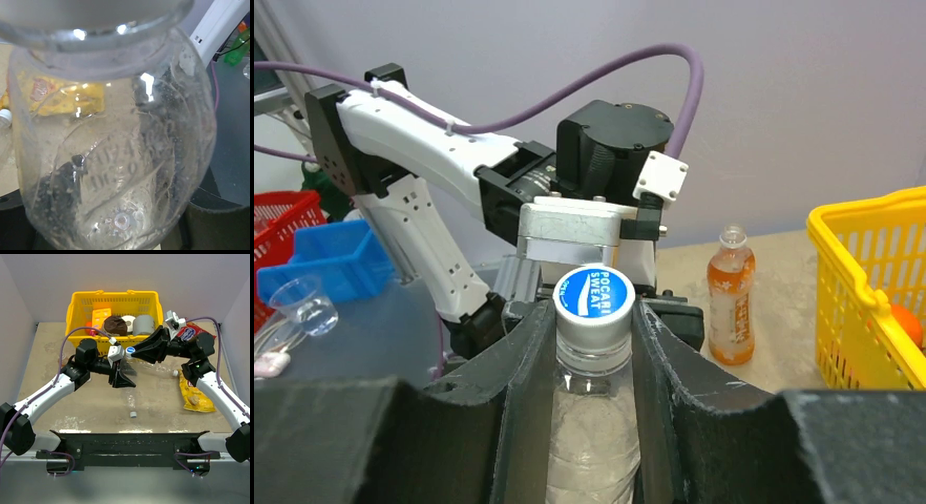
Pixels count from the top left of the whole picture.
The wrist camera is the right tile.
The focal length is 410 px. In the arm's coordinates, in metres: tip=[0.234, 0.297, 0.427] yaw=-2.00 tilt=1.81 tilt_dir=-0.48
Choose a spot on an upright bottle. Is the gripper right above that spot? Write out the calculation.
Upright bottle: at (732, 299)
Where the gripper would land: (594, 308)
Offset right in the image ≈ 0.125 m
Offset up in the image ≈ 0.270 m
Image right, in the arm's axes = (cos(yaw), sin(yaw)) = (cos(-2.00), sin(-2.00)) = (-0.416, -0.909)
Image up, in the arm's axes = (-sin(yaw), cos(yaw)) = (0.909, -0.416)
Move = offset right × image right + offset up × image up = 0.125 × (-0.416, -0.909) + 0.270 × (0.909, -0.416) = (0.193, -0.226) m
New position = tip + move = (0.234, 0.297) + (0.193, -0.226) = (0.427, 0.071) m
Distance to move = √(0.193² + (-0.226)²) = 0.297 m
Lined up (within 0.02 m)? 0.297 ≥ 0.02, so no
